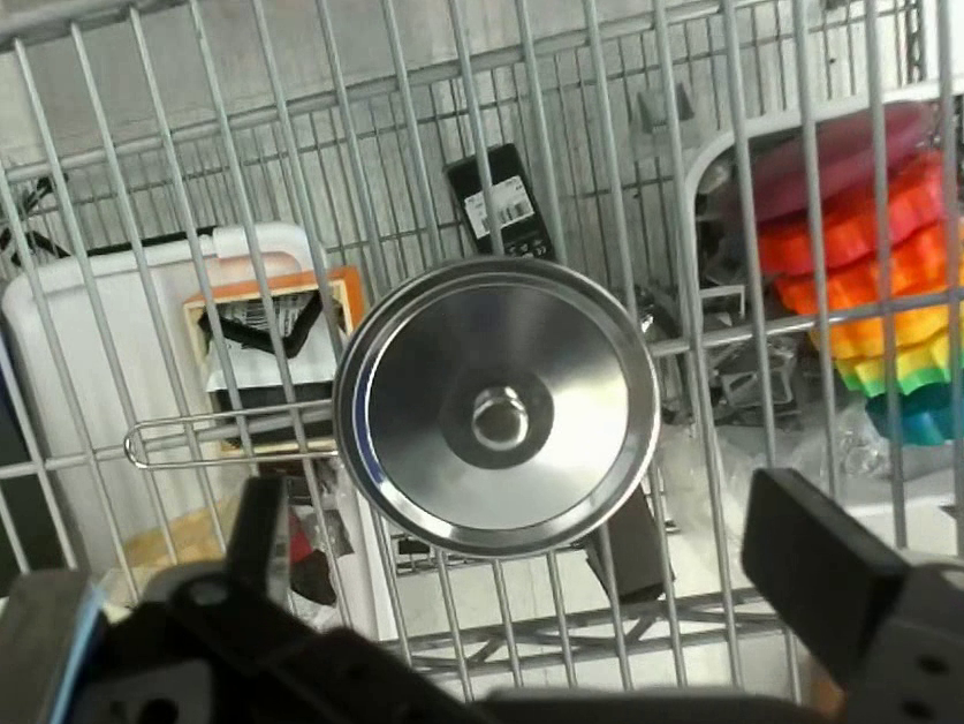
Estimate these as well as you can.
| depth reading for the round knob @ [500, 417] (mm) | 281 |
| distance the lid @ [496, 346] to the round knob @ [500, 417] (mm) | 24 |
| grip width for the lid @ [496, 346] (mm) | 108 |
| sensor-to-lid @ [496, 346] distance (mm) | 277 |
